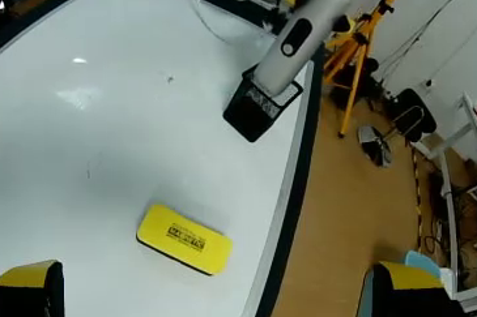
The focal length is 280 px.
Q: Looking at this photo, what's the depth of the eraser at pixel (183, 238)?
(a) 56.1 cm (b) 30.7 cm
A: (b)
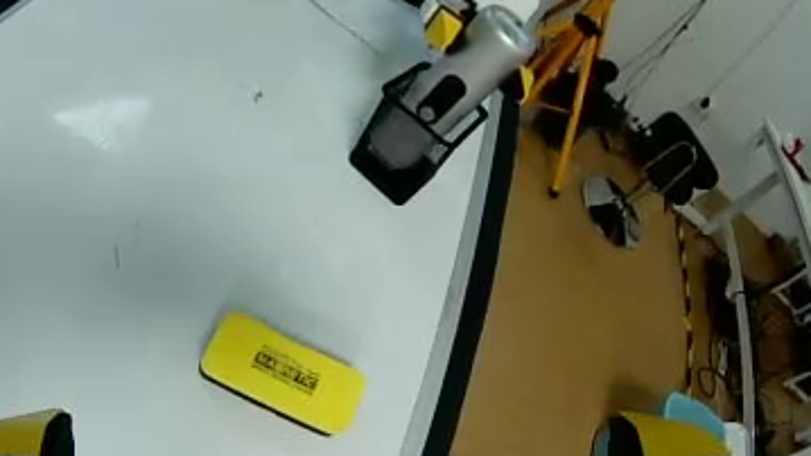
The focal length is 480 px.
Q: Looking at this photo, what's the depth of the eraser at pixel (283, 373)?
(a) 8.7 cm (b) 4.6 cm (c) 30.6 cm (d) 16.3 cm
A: (c)
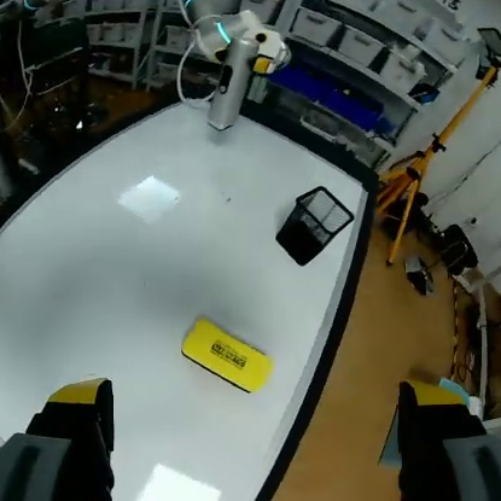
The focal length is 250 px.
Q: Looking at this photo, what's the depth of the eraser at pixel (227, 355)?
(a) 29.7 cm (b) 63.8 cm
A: (a)
